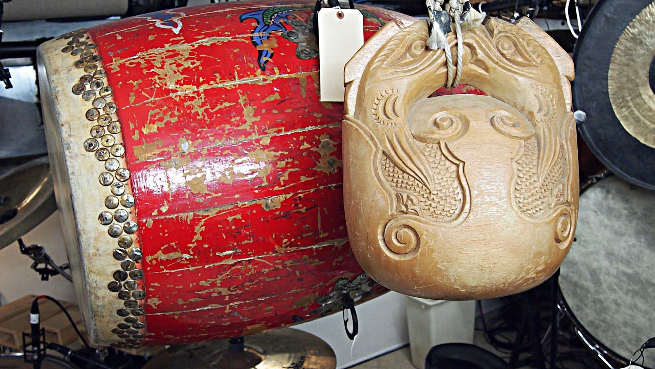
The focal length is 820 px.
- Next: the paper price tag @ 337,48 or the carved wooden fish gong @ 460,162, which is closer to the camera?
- The carved wooden fish gong.
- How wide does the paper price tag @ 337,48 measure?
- 5.2 cm.
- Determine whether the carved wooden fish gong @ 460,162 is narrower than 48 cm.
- Yep.
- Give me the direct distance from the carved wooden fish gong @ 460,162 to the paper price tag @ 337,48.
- 26.2 cm.
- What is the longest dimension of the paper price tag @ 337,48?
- 12.2 cm.
